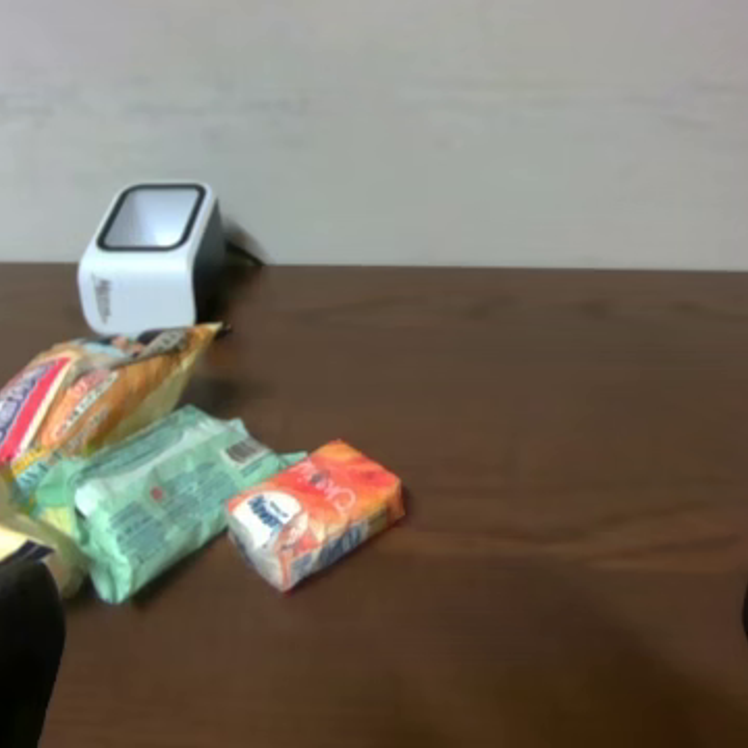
Operator: If the robot's leftward approach in the camera view was meant to end in line with the green pack, which error did it make, overshot or stopped short?
Robot: stopped short
Operator: Should a centred tool travel towards or away from the left side of the frame to grab the green pack?
Robot: towards
